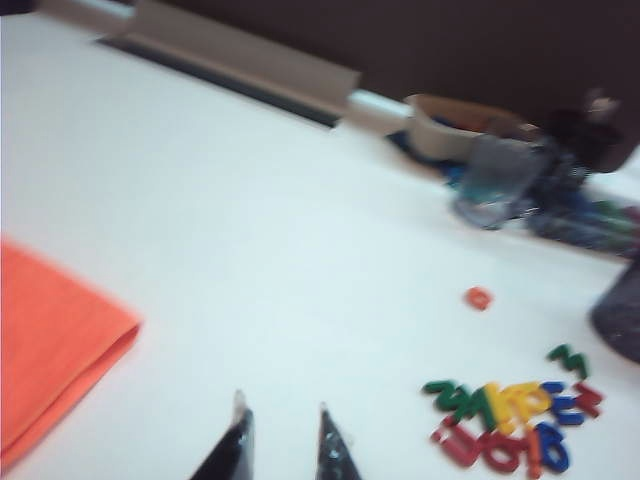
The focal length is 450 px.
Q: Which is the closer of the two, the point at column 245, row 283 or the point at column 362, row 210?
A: point at column 245, row 283
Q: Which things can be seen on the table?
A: Folded fabric, colourful plastic letters, a clear cup, a beige container
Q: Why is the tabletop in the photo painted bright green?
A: The tabletop isn't green; it is white.
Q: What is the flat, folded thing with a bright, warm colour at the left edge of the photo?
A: It looks like a folded orange cloth.
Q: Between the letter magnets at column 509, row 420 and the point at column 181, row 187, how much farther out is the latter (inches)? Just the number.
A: 4.9
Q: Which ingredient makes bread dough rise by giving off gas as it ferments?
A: Yeast
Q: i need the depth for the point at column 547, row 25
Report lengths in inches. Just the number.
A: 23.3
